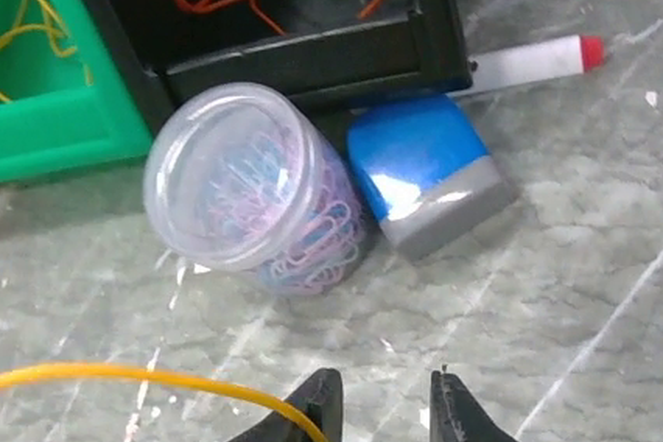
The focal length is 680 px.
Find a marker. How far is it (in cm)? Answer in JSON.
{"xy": [565, 56], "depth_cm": 22.9}
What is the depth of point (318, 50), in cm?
22.2
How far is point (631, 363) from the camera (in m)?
0.212
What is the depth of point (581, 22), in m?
0.241
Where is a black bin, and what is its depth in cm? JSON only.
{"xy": [350, 61], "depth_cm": 22.2}
